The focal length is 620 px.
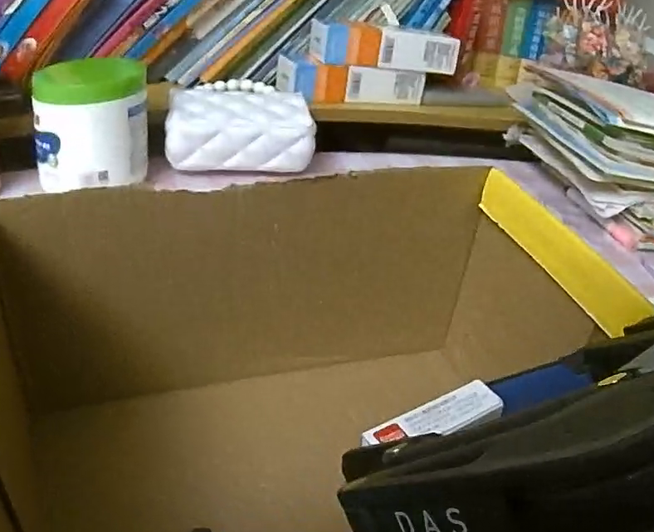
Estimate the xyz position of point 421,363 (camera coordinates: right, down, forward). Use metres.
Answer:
(0.054, 0.055, 0.350)

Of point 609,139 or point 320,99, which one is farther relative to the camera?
point 320,99

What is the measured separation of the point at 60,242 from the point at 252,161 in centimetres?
30.1

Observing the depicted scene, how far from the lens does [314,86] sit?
620 millimetres

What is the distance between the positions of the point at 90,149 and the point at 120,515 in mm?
305

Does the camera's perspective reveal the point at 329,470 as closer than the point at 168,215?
No

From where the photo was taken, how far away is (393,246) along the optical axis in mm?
303

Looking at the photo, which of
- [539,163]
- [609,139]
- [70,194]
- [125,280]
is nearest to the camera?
[70,194]

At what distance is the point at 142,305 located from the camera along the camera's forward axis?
27.5cm

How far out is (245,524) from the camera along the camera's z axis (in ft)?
0.82

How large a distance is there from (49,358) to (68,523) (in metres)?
0.08

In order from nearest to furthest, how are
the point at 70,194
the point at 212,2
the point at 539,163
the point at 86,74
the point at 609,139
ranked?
the point at 70,194
the point at 86,74
the point at 609,139
the point at 212,2
the point at 539,163

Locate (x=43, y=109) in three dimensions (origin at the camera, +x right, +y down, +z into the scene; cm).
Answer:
(-21.6, -13.0, 44.0)

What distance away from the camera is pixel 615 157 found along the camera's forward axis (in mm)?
509

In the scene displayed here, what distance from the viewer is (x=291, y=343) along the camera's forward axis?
0.32 meters

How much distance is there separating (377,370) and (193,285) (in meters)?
0.12

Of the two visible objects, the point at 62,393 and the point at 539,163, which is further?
the point at 539,163

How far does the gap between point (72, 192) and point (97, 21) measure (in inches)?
16.34

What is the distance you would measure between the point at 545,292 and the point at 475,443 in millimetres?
168

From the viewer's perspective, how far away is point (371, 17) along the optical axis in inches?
25.70

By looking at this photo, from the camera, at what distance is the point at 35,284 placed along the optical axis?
247mm

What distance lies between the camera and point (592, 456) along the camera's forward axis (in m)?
0.09

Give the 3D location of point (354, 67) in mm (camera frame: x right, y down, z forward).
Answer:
(29, -207, 622)
